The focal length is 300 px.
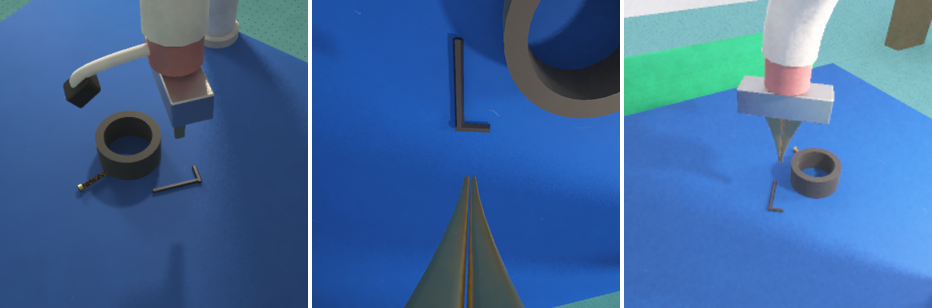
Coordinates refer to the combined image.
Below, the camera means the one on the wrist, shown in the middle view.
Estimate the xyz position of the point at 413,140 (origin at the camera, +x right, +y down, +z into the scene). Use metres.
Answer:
(-0.049, -0.013, 0.272)

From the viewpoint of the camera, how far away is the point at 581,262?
1.210 ft

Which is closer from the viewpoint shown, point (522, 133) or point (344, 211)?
point (522, 133)

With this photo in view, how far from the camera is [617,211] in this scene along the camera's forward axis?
1.012 feet

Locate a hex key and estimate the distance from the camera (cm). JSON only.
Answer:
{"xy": [460, 91], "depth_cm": 23.0}

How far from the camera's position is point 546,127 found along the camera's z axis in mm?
252

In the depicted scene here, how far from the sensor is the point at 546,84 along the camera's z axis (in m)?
0.180

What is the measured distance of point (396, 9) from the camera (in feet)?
0.669

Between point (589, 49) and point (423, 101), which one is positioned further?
point (423, 101)

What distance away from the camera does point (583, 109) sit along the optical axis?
7.31 inches

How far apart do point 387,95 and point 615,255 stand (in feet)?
1.051

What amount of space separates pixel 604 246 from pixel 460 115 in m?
0.243

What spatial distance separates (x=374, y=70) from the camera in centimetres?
23.3

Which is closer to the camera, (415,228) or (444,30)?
(444,30)

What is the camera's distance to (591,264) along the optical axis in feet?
1.216

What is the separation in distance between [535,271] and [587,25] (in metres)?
0.310

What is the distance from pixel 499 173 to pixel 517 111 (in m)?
0.071

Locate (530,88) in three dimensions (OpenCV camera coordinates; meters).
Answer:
(0.040, -0.040, 0.180)
